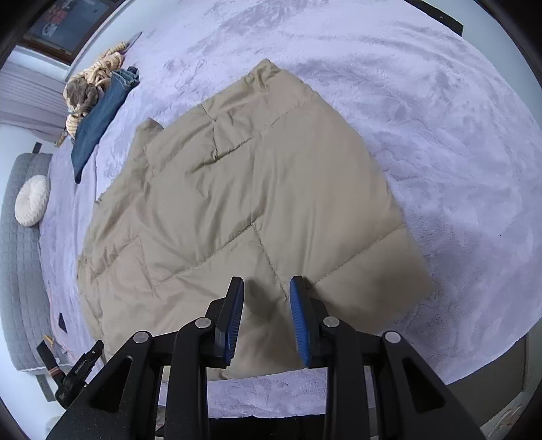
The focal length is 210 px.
what depth is the spot at pixel (322, 102) at
Answer in centimetres. Reply in plain English.
=> From the viewpoint of this photo, the spot at pixel (322, 102) is 13.1 centimetres away.
Tell me the distance from the viewpoint to the spot at pixel (354, 170). Answer in centimetres. Reply in plain English.
=> In this image, the depth of the spot at pixel (354, 170) is roughly 11.4 centimetres.
For my depth test, please say which of the spot at pixel (147, 125) and the spot at pixel (210, 330) is the farther object. Reply in plain English.
=> Of the two, the spot at pixel (147, 125) and the spot at pixel (210, 330), the farther is the spot at pixel (147, 125).
